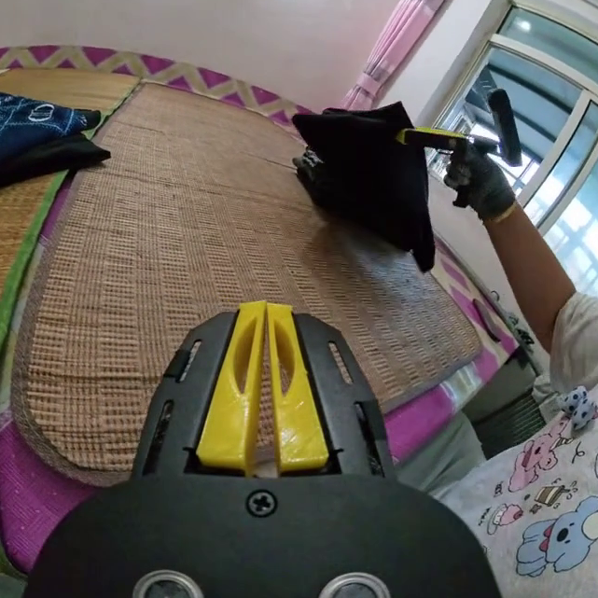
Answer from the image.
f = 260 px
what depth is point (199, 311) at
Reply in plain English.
0.285 m from the camera.

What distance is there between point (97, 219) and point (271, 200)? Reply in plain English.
I'd say 0.380 m.

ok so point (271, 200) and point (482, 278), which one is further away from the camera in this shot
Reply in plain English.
Point (482, 278) is further.

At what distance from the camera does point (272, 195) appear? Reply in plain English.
Around 0.604 m.

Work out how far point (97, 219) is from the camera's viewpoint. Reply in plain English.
The camera is 0.286 m from point (97, 219).

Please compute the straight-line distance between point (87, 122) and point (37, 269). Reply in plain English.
About 0.339 m, straight-line.

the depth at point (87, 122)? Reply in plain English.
Looks like 0.318 m.

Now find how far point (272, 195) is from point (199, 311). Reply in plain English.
Roughly 0.417 m.

